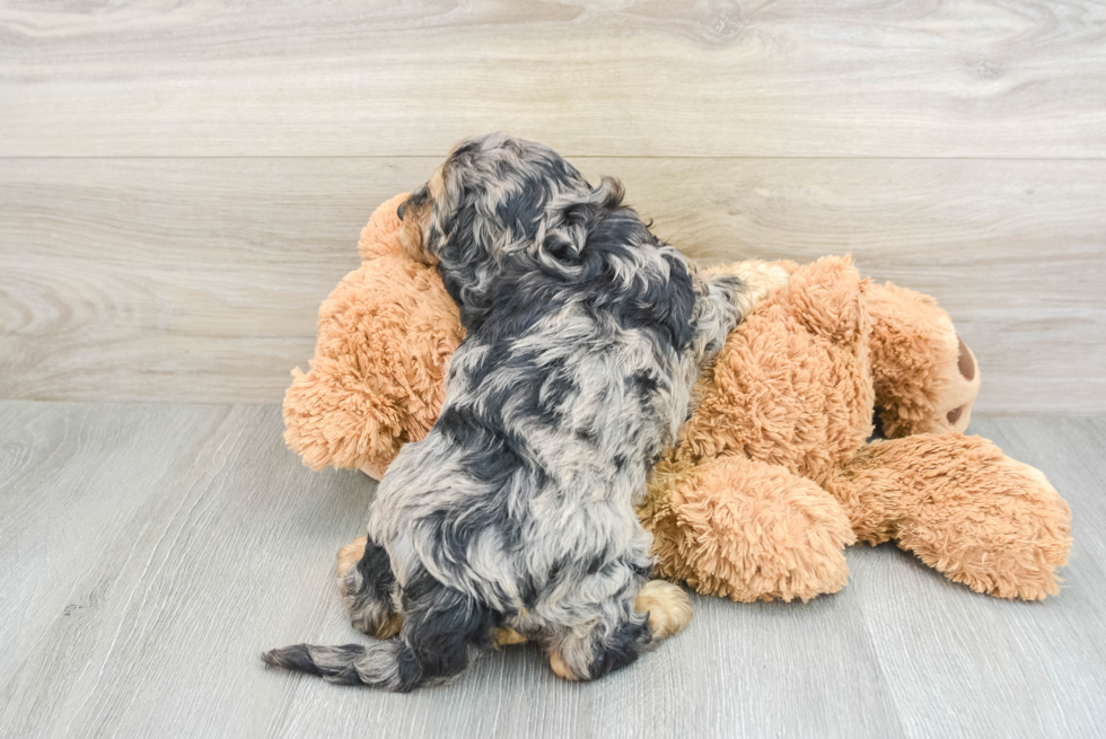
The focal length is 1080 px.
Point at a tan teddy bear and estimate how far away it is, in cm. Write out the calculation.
Position in the image: (742, 428)
Edges: (318, 349), (1063, 501)
Size in the image = sqrt((1063 - 318)**2 + (501 - 349)**2) = 760 px
Real size ~ 43.0 cm
Depth = focal length * real size / size in the image = 1080 * 43.0 / 760 = 61.1 cm
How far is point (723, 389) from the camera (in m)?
0.61
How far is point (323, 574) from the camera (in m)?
0.62
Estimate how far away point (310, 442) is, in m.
0.60
